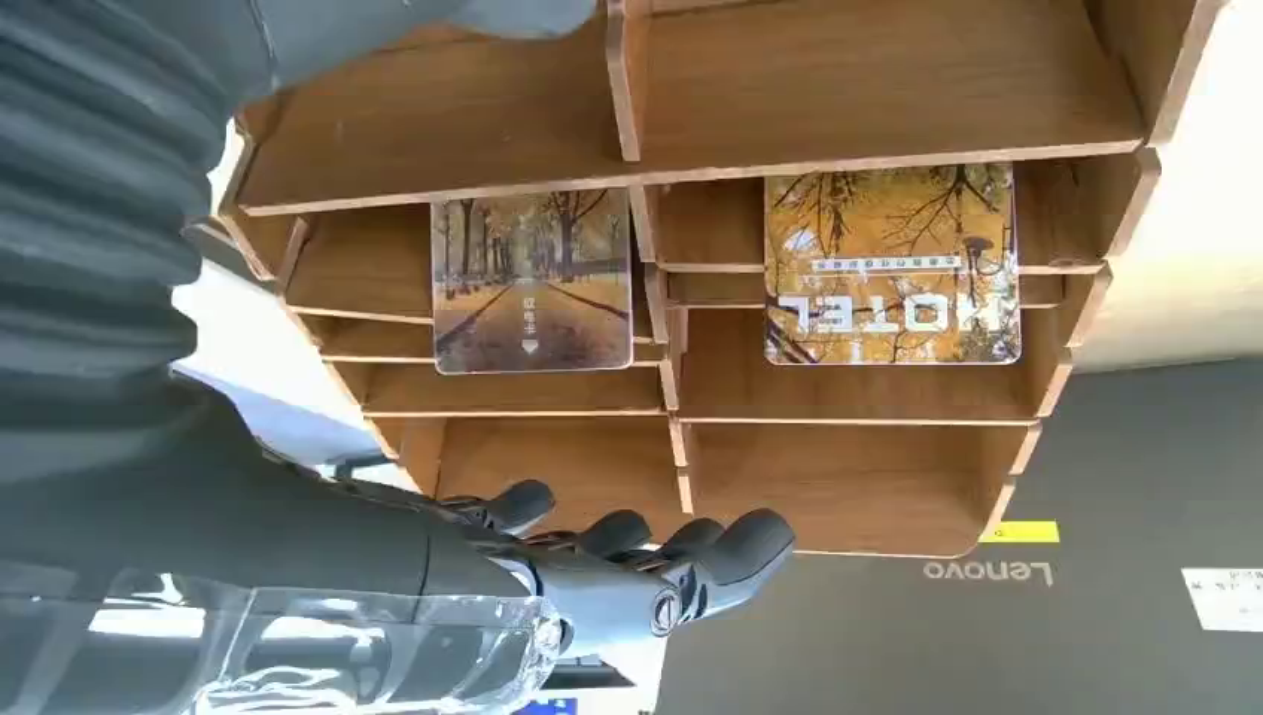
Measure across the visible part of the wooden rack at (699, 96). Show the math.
True size ≈ 21.5 cm
Edge pixels: (264, 277), (1110, 277)
Apparent size = 1110 - 264 = 846 px
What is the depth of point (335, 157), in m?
0.163
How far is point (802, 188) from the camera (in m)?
0.154
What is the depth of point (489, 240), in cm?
17.4
